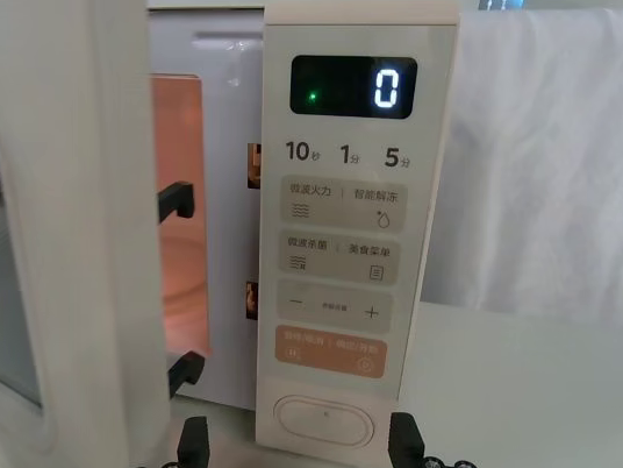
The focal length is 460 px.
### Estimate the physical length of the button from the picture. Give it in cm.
5.7

